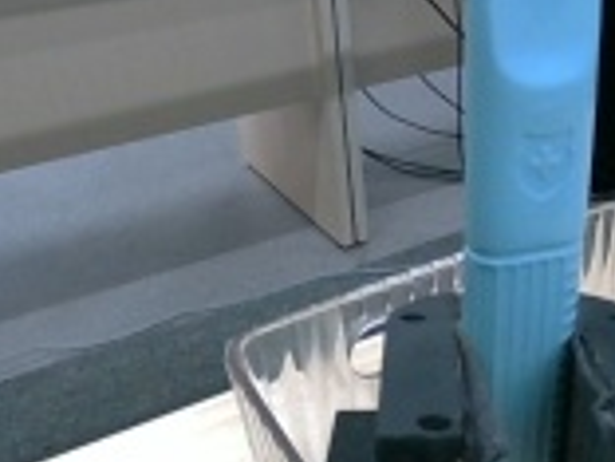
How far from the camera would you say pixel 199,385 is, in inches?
57.5

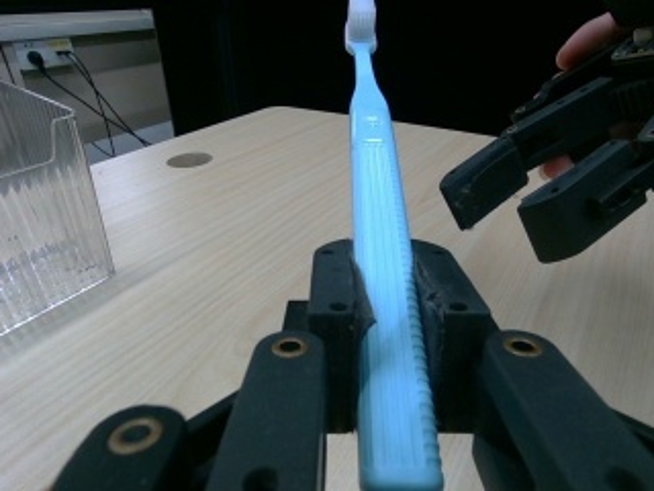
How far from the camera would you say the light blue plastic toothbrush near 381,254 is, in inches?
3.2

